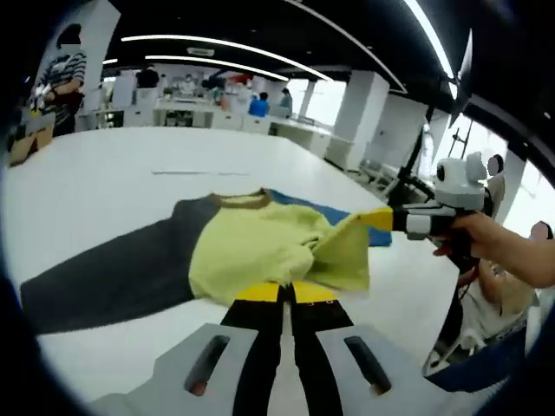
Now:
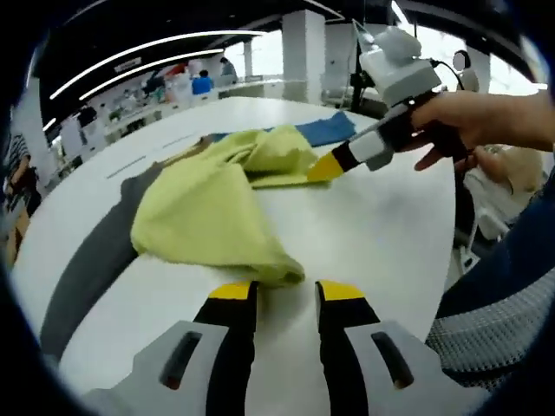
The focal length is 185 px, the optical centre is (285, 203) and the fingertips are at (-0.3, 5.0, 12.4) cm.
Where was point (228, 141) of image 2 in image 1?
[290, 211]
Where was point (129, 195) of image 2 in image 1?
[183, 219]
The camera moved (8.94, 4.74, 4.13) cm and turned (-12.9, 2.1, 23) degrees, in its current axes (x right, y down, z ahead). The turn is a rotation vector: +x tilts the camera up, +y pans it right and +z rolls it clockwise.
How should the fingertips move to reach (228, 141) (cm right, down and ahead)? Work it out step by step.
Same point in image 1: (290, 211)
Lens distortion: too large to triangulate
Depth by eye: about 31.1 cm
Right of the camera: about -10.3 cm
Down from the camera: about -11.3 cm
Offset = (right, down, depth) - fingertips = (-10.3, -11.3, 31.1) - (-0.3, 5.0, 12.4) = (-10.0, -16.3, 18.7) cm
Between the fingers? no
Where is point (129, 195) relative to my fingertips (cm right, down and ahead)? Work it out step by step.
Same point in image 1: (183, 219)
Lens distortion: too large to triangulate
Depth by eye: about 20.6 cm
Right of the camera: about -23.7 cm
Down from the camera: about -1.3 cm
Offset = (right, down, depth) - fingertips = (-23.7, -1.3, 20.6) - (-0.3, 5.0, 12.4) = (-23.4, -6.3, 8.2) cm
Between the fingers? no
